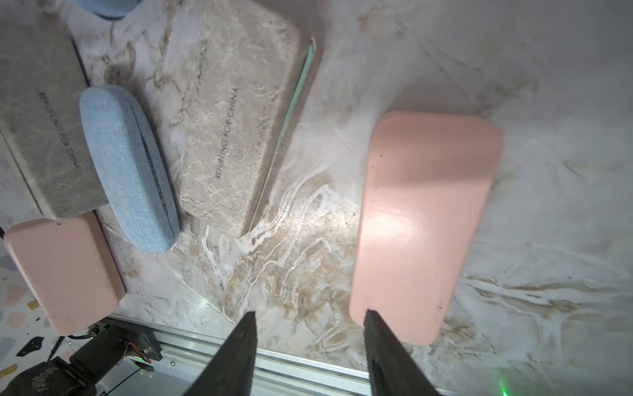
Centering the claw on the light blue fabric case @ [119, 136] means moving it 0.16 m to the left and 0.05 m up.
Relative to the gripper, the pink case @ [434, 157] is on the right.
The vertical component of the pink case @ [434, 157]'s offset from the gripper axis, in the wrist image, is 0.05 m up.
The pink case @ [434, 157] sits 0.13 m from the camera.
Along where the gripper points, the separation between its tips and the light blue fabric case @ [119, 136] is 0.13 m.
